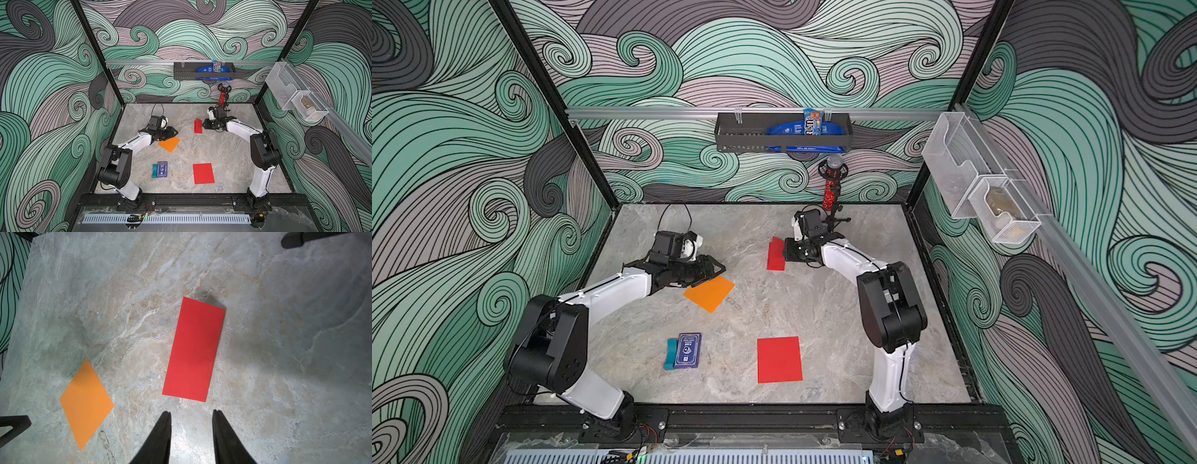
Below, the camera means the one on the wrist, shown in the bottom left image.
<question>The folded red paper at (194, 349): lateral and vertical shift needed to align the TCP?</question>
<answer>Right: 0.5 cm; up: 1.0 cm</answer>
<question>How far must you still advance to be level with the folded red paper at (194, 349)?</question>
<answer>8.7 cm</answer>
